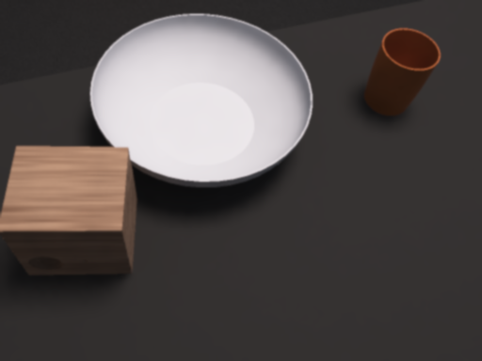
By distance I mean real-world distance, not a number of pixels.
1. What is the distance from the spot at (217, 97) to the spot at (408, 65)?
21.5 cm.
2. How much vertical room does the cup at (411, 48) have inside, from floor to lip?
7.2 cm.
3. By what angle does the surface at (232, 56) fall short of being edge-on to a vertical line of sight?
52°.
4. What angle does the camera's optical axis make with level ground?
58°.
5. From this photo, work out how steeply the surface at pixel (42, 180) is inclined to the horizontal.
0°.
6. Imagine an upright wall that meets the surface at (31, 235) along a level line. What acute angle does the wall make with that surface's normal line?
89°.
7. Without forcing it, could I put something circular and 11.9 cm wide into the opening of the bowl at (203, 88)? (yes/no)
Yes.
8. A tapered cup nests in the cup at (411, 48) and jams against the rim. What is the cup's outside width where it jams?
5.7 cm.
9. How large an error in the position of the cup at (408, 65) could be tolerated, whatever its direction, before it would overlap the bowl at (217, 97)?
7.9 cm.
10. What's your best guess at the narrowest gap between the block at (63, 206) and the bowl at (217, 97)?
0.6 cm.
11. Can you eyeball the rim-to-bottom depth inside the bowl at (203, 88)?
5.2 cm.
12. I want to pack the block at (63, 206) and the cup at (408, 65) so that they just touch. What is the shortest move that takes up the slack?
27.4 cm.
